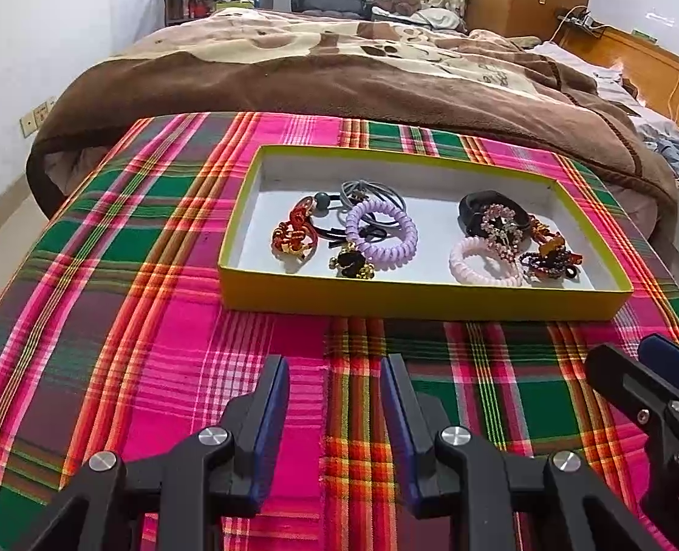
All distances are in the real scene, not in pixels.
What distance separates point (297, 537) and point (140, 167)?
0.333 metres

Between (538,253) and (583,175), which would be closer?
(538,253)

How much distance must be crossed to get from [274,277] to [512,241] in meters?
0.166

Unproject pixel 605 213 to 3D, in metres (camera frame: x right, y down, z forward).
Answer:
(0.309, -0.071, 0.349)

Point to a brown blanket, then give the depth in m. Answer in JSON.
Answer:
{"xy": [342, 87], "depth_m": 0.707}

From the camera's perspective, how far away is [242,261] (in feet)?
0.788

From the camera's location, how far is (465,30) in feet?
7.217

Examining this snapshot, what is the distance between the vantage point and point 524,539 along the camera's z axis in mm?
129

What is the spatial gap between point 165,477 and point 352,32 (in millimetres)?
1499

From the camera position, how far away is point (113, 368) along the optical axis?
0.173 m

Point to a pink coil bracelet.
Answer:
[485, 263]

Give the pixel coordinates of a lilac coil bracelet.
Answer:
(382, 233)

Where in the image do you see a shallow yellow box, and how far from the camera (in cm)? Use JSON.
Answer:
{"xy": [421, 297], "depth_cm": 20.2}

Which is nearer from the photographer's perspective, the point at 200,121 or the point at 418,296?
the point at 418,296

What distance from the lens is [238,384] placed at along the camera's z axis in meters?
0.179

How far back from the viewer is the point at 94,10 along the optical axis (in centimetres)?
121.7

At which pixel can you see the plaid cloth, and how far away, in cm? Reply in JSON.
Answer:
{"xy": [148, 330], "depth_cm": 19.4}

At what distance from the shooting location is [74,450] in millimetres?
136

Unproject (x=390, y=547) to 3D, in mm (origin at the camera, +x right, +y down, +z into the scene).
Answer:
(22, 117, 128)

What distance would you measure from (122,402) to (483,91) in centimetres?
96.6

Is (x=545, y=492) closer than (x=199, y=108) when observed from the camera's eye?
Yes

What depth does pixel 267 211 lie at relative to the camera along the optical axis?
28.1cm
